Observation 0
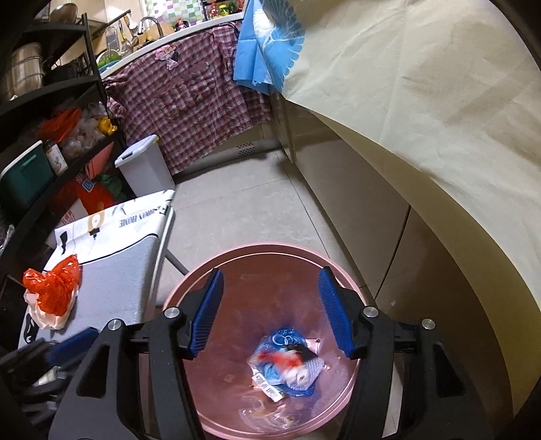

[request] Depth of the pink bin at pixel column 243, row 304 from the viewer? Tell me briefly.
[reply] 33.3 centimeters, roughly.
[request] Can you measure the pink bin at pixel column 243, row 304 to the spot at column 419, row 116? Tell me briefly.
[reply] approx 34.5 centimeters
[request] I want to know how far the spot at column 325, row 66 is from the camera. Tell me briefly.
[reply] Roughly 16.0 centimeters from the viewpoint.
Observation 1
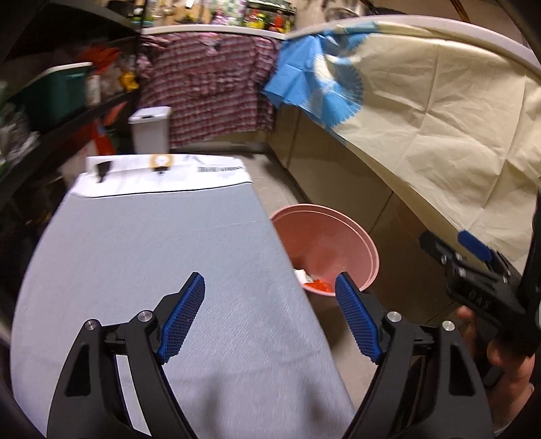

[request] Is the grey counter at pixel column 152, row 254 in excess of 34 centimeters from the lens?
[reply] no
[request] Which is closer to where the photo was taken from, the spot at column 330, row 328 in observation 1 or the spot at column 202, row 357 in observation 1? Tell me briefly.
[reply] The spot at column 202, row 357 in observation 1 is closer.
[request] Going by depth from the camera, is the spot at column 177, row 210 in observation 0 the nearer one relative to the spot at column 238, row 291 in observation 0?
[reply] no
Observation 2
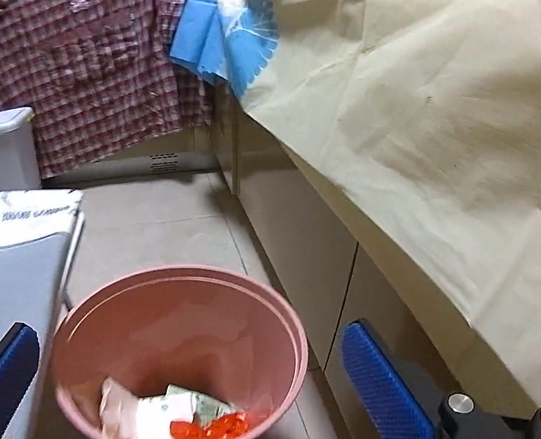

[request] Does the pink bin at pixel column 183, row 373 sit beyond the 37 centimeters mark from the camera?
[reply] yes
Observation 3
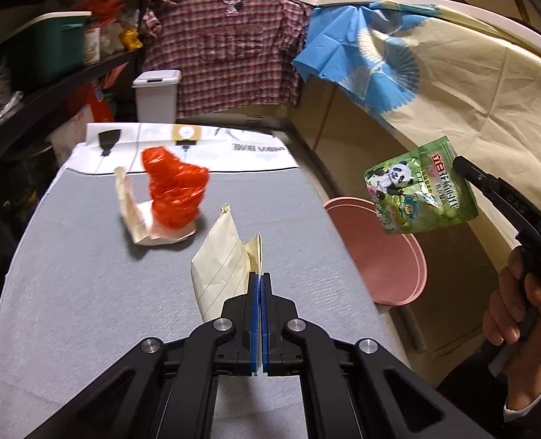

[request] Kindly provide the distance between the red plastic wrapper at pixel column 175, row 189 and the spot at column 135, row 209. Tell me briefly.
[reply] Around 5.1 centimeters, point to point.
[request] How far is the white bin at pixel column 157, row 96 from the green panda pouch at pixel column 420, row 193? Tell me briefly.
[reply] Best guess: 94.9 centimeters.
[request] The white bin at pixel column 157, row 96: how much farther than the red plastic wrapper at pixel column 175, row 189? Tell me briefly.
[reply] by 52.8 centimeters
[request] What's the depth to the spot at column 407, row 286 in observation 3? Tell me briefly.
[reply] Maybe 38.5 centimeters.
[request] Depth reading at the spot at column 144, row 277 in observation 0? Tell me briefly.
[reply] 21.8 centimeters or so.
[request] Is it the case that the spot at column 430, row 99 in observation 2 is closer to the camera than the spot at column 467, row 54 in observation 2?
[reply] no
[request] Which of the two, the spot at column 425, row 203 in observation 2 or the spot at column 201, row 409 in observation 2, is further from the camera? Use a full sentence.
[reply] I'd go with the spot at column 201, row 409 in observation 2.
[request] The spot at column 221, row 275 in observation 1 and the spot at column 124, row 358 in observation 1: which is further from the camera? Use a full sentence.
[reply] The more distant is the spot at column 221, row 275 in observation 1.
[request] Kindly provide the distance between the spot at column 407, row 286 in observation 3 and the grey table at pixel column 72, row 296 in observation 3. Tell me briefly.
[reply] 53.0 centimeters
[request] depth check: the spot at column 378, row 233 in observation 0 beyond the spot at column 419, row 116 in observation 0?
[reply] yes
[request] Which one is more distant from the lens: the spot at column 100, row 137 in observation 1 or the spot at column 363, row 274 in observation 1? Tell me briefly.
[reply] Looks like the spot at column 100, row 137 in observation 1.
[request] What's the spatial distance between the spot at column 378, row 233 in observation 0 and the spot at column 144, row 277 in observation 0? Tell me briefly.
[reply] Approximately 33.2 centimeters.
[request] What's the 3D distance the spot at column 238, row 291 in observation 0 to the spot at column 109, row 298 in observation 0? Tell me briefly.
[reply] That's roughly 20.2 centimeters.
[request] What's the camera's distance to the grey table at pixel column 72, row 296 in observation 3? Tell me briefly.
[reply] That's 16.9 centimeters.
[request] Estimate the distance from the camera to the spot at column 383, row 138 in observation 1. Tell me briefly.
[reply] 39.2 centimeters from the camera.
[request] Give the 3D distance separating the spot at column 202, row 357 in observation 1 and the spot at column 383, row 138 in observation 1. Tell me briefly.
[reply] About 51.0 centimeters.
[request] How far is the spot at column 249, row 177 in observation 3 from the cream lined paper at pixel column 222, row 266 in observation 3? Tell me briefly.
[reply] They're about 26.9 centimeters apart.
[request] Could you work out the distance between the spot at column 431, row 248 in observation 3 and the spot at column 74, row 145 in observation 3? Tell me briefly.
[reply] My estimate is 92.7 centimeters.
